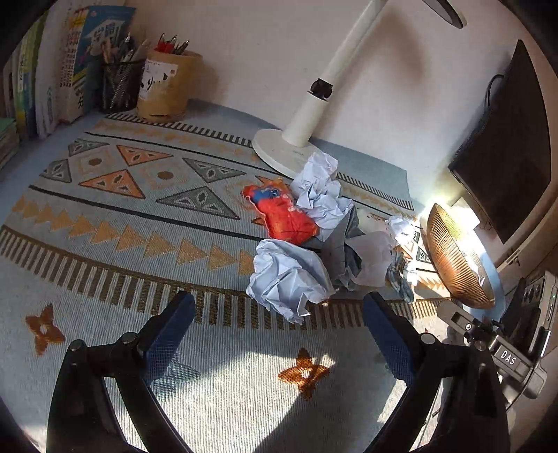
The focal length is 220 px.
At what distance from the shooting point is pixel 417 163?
1.590ft

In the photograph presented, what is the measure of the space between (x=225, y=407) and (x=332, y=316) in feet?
0.407

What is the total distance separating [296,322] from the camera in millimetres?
158

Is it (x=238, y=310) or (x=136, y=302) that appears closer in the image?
(x=136, y=302)

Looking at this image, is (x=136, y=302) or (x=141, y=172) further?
(x=141, y=172)

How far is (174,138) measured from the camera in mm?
269

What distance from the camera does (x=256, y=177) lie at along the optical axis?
0.920 ft

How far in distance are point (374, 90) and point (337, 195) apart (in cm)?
29.9

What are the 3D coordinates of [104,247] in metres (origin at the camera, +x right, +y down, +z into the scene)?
(-0.140, 0.013, 0.133)

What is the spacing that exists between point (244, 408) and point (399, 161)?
597 millimetres

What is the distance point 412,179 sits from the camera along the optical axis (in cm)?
52.8

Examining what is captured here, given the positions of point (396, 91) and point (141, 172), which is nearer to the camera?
point (141, 172)

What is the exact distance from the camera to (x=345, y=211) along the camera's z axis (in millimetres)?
227

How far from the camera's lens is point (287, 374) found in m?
0.133

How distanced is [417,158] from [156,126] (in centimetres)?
61.4

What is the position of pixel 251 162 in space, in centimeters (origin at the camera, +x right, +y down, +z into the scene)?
(-3.7, -10.1, 29.9)

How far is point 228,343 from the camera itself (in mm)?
134
